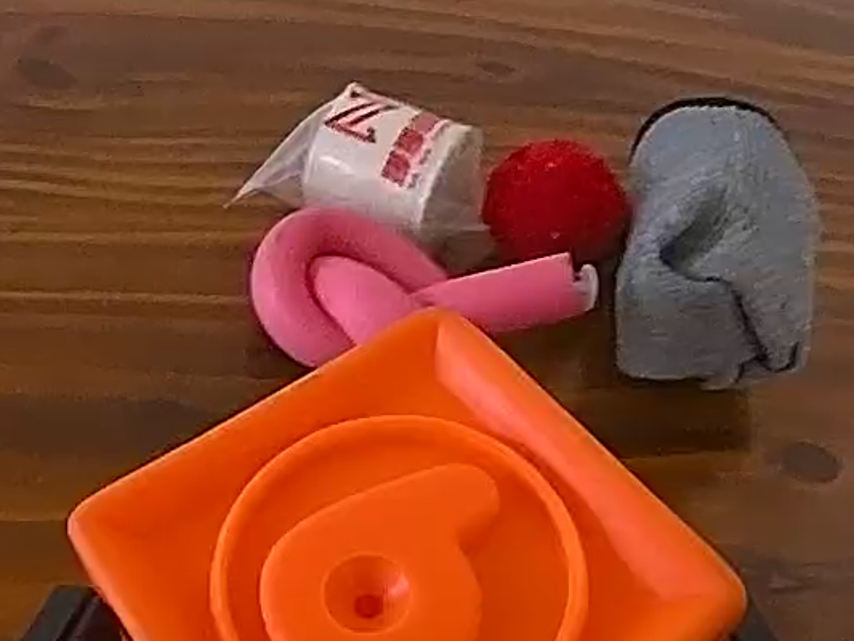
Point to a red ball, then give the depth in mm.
553,199, 256 mm
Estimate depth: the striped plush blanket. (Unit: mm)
No striped plush blanket in view.
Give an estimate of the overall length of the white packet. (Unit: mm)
54 mm.
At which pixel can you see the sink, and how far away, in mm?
No sink visible.
